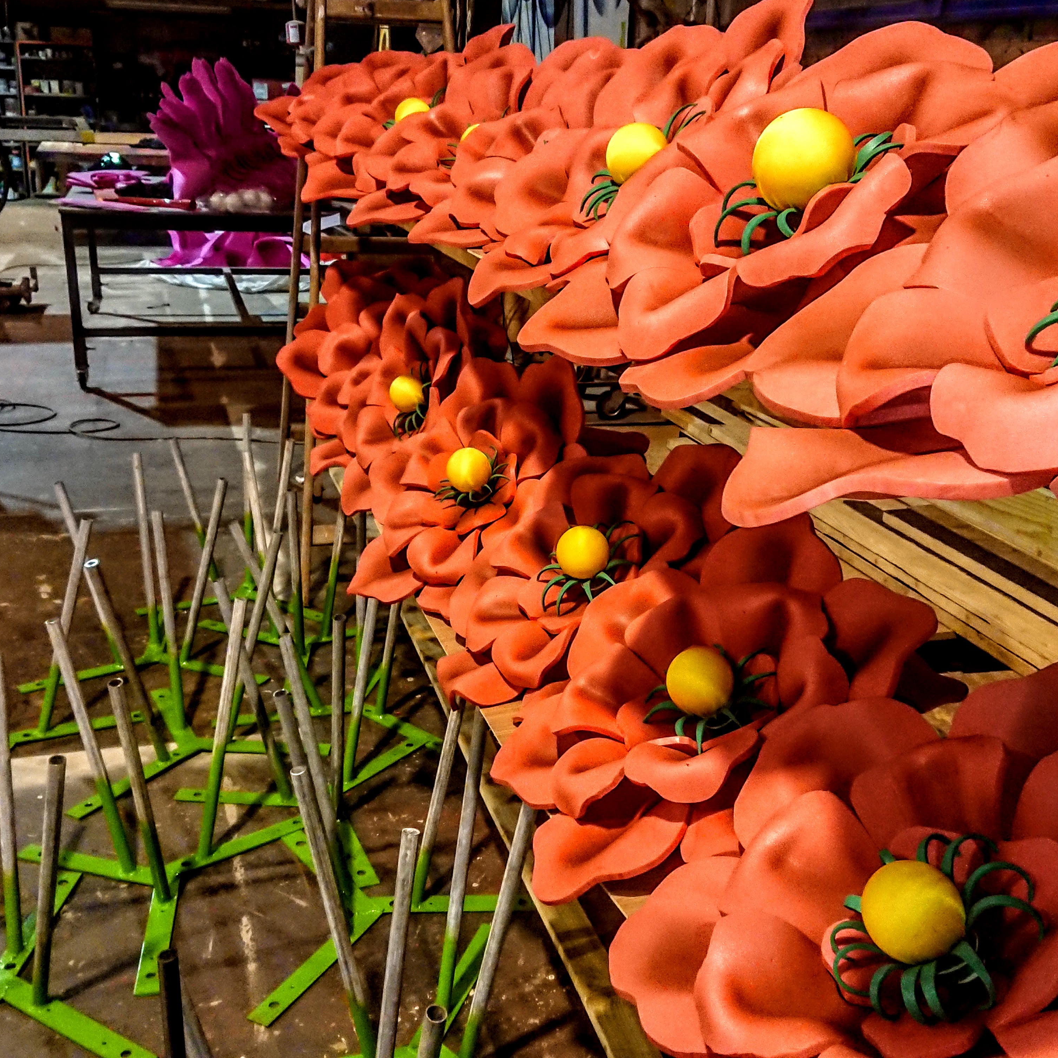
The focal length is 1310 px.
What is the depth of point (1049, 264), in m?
0.992
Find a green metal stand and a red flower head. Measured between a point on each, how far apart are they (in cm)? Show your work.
Green metal stand: at (363, 923), depth ≈ 241.8 cm
Red flower head: at (798, 215), depth ≈ 115.4 cm
Offset across the image ≈ 115.1 cm
Depth offset = 241.8 - 115.4 = 126.4 cm
Straight-line distance = sqrt(offset across the image^2 + depth offset^2) = sqrt(115.1^2 + 126.4^2) = 171.0 cm
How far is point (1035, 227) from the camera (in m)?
0.986
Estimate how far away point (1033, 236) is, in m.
0.987
